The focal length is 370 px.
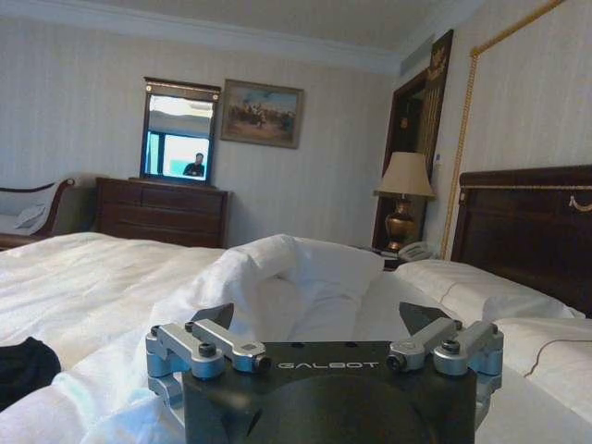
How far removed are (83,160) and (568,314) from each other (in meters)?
3.862

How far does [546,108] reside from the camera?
1.601 metres

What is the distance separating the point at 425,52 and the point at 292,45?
126.9cm

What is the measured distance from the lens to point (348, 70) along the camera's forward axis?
3.644 meters

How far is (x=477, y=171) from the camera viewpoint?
207.2 centimetres

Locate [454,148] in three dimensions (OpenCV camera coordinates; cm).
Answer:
(102.0, -50.6, 236.3)

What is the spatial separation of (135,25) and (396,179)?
9.374ft

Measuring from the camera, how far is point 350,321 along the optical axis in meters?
0.927

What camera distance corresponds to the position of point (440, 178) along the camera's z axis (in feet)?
8.217

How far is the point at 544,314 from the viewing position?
1.274 meters

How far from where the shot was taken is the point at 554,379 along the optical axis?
0.828 metres

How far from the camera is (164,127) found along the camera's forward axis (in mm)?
3515

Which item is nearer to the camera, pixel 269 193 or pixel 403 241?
pixel 403 241

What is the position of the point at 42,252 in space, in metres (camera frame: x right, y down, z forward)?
(-0.971, 0.098, 1.381)

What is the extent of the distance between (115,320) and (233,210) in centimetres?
287.7

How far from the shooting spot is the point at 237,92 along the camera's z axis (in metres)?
3.562

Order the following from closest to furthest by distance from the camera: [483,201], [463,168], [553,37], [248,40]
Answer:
1. [553,37]
2. [483,201]
3. [463,168]
4. [248,40]

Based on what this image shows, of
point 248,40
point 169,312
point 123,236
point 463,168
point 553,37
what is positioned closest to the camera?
point 169,312

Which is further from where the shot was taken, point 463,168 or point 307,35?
point 307,35

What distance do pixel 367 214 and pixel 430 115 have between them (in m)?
1.319

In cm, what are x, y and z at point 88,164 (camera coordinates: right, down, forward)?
(-201.8, -60.1, 351.0)

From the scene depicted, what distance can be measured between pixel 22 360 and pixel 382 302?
1.098 m

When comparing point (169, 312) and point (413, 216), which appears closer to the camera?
point (169, 312)
